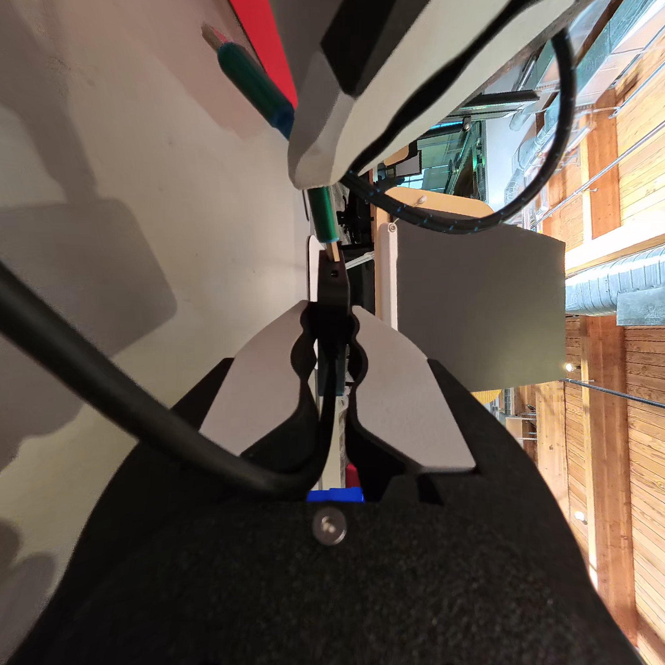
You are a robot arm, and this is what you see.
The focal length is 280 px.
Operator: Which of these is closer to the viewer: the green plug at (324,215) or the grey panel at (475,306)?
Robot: The green plug
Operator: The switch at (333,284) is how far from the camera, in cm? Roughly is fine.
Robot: 12 cm
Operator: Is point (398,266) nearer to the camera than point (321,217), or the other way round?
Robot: Point (321,217)
